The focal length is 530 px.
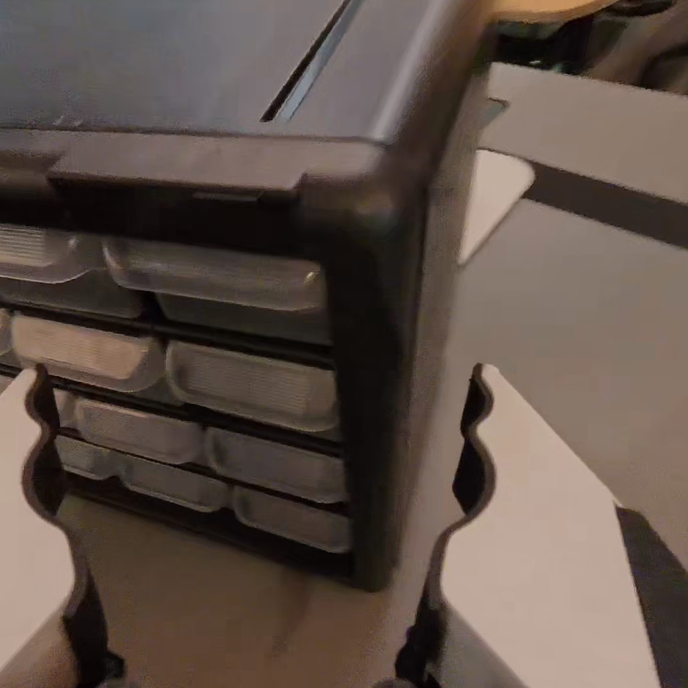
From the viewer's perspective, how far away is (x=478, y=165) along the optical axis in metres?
0.472

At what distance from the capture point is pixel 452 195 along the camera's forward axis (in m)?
0.158

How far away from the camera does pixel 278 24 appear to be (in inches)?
5.38

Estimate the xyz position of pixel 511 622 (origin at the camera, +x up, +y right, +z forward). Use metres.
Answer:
(-0.036, 0.021, 0.068)

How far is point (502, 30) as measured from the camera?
200.1cm

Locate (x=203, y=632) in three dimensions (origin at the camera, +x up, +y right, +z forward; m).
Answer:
(-0.141, -0.069, 0.234)

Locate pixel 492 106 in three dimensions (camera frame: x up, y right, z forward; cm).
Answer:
(20.6, 12.5, 54.0)

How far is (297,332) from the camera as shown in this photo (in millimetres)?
131

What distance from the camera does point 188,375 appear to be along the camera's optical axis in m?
0.149

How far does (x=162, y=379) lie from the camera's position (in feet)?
0.527

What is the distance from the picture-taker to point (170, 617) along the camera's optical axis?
238 millimetres

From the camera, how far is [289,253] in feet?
0.336
